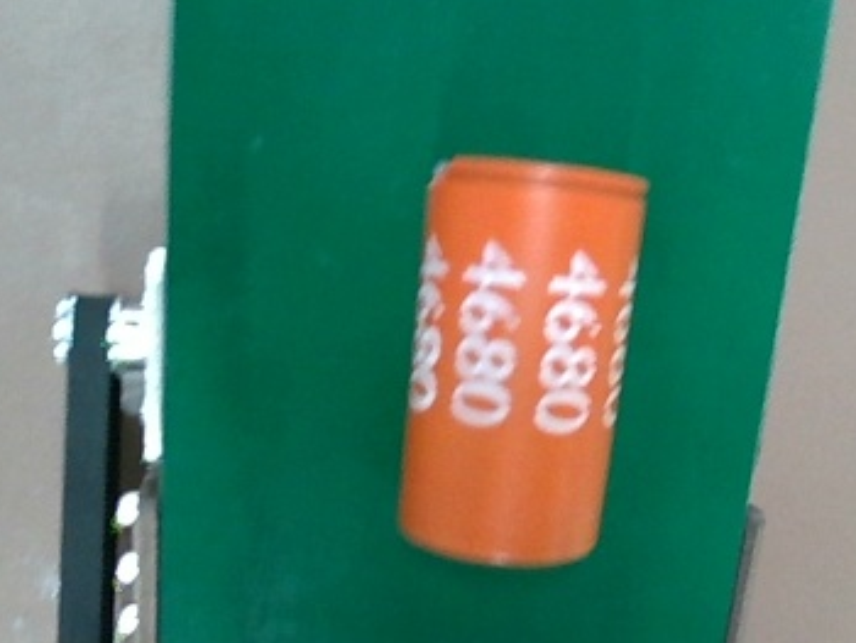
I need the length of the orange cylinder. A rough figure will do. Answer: 8 cm
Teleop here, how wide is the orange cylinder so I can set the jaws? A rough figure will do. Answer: 5 cm
